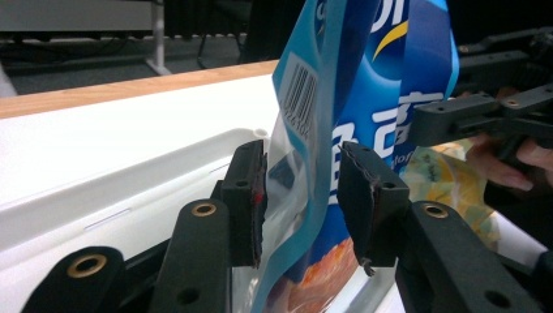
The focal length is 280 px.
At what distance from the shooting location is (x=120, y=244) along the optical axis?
21.1 cm

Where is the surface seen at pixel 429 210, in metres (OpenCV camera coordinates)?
(0.039, 0.014, 0.071)

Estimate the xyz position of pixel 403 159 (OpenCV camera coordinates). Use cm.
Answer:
(7.9, 0.2, 17.6)

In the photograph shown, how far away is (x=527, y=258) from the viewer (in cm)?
30.5

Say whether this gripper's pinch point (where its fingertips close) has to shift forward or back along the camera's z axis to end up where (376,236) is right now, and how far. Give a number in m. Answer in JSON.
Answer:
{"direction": "back", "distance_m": 0.037}

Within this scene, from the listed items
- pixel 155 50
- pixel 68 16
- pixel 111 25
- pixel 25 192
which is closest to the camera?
pixel 25 192

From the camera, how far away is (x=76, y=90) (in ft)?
1.265

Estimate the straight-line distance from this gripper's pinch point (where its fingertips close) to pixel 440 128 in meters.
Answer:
0.084

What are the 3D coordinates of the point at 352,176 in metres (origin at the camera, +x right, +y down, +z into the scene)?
(0.023, 0.006, 0.087)

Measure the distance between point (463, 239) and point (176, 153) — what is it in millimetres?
236

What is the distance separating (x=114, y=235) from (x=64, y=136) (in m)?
0.142

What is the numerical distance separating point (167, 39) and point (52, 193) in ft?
7.560

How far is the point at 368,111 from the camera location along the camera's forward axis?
0.393 ft

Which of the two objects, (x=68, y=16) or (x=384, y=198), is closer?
(x=384, y=198)

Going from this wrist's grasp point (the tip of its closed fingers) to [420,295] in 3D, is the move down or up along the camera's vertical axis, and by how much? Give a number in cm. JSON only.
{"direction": "down", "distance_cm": 2.5}

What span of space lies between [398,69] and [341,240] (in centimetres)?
7.7

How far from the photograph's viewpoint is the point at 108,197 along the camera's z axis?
22.4cm

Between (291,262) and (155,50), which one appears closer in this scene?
(291,262)

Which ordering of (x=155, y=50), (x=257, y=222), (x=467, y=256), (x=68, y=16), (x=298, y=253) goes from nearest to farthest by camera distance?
(x=467, y=256) < (x=257, y=222) < (x=298, y=253) < (x=68, y=16) < (x=155, y=50)

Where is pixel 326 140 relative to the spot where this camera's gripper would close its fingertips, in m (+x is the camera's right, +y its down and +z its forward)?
(0.006, -0.013, -0.025)

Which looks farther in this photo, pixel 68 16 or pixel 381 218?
pixel 68 16

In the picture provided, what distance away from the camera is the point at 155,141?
12.42 inches

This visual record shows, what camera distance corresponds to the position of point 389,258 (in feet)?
0.260

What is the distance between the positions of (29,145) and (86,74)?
1584mm

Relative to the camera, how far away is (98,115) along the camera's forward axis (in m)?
0.327

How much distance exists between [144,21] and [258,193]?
1823mm

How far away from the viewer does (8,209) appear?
0.571 ft
